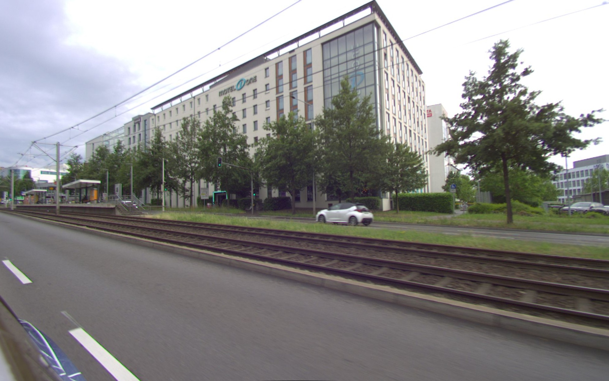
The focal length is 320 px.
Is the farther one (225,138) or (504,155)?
(225,138)

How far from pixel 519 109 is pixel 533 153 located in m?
3.59

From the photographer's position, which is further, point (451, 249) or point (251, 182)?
point (251, 182)

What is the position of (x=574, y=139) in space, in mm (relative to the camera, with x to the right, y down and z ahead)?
(15577, -2733, 17951)

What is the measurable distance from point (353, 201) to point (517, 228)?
662 inches

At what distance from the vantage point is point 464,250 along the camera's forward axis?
917cm

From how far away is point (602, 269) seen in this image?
7.09m

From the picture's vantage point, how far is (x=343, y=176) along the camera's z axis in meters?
37.1

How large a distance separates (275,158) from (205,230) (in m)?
17.4

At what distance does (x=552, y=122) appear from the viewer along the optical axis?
1946 cm

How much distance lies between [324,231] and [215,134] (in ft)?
103

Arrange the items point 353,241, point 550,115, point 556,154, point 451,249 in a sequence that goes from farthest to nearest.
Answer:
point 550,115 → point 556,154 → point 353,241 → point 451,249

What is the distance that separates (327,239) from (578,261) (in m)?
7.44

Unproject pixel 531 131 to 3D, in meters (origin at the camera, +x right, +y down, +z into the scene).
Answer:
(14.96, -3.64, 20.42)

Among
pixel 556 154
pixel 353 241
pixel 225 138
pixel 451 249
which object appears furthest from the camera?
pixel 225 138

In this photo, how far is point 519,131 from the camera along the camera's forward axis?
17354 millimetres

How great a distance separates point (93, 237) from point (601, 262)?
50.7 feet

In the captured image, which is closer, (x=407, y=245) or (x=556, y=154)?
(x=407, y=245)

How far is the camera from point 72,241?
1084 cm

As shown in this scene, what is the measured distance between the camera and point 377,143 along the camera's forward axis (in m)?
25.5

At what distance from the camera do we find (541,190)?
121 ft

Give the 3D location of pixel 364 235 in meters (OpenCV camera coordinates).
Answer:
(2.60, 1.79, 12.67)

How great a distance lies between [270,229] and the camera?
16.0 meters
